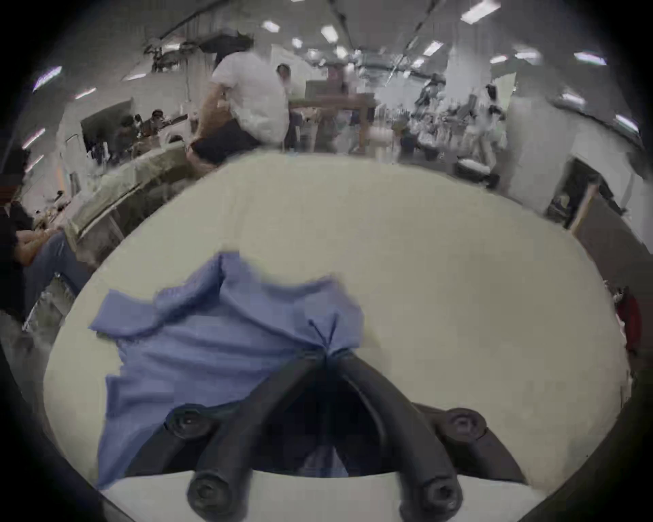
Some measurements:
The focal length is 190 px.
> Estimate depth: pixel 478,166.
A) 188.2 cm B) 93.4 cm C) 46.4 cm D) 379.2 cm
A) 188.2 cm
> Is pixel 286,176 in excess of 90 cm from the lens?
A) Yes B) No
B) No
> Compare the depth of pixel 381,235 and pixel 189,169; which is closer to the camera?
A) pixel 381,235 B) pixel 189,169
A) pixel 381,235
